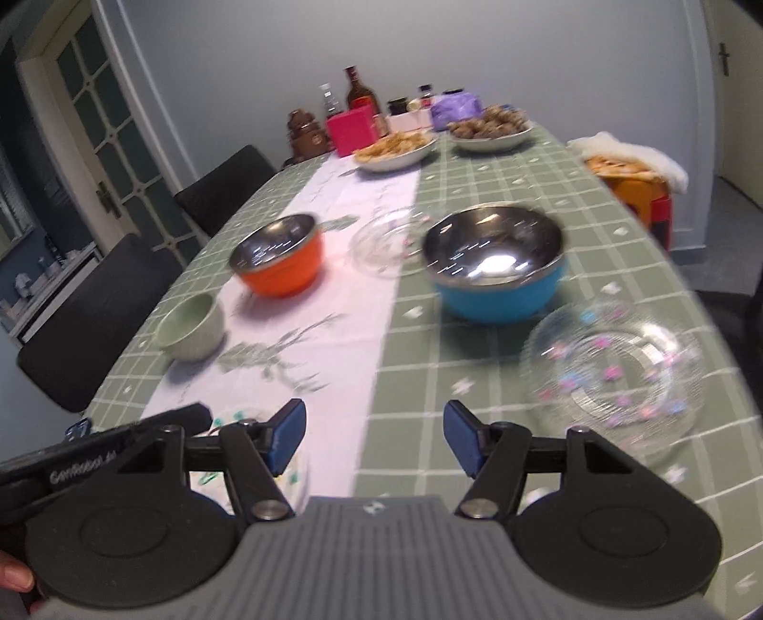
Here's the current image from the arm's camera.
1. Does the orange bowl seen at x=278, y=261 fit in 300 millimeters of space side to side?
Yes.
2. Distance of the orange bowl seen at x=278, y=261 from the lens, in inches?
Estimated at 15.1 inches.
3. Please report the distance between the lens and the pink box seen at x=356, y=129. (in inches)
It's about 34.7 inches away.
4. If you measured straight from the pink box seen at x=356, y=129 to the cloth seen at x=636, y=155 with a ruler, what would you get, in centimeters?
Around 80.8 centimeters.
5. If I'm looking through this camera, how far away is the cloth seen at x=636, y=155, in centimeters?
Roughly 73.0 centimeters from the viewpoint.
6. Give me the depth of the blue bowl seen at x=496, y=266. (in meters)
0.308 meters or so.
